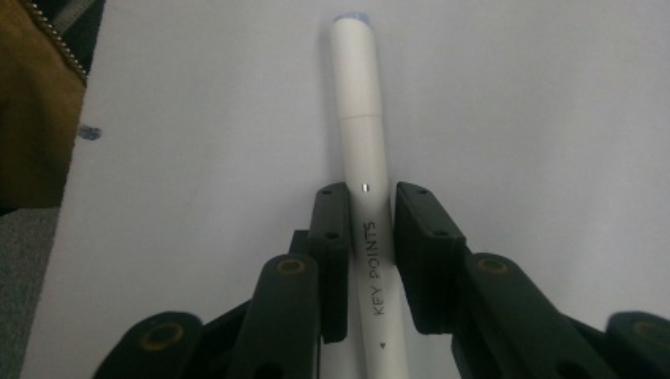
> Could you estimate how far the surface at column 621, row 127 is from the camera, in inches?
About 4.5 inches.
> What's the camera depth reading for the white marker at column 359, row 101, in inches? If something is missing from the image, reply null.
About 3.3 inches.
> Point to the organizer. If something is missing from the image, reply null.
null
